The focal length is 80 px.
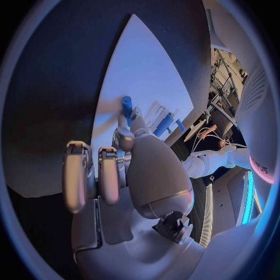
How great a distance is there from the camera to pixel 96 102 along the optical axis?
0.10m

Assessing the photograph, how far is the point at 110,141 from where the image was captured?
17.2cm

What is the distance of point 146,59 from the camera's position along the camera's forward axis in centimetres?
8.2

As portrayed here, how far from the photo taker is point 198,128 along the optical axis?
1.34 metres

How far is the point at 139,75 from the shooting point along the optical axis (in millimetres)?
96

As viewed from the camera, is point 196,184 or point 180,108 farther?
point 196,184

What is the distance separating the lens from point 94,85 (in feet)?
0.26

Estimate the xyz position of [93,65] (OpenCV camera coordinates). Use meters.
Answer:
(-0.048, -0.064, 0.062)

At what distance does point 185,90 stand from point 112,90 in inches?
7.37

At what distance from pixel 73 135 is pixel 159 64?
0.17m

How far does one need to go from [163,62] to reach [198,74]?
0.15 metres

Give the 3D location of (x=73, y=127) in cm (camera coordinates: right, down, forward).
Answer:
(-10.1, -1.6, 9.9)

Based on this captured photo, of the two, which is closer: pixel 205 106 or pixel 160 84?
pixel 160 84

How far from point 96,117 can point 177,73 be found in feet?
0.53

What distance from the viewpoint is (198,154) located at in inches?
14.01

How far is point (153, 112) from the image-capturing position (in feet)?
0.54

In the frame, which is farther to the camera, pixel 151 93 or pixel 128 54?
pixel 151 93
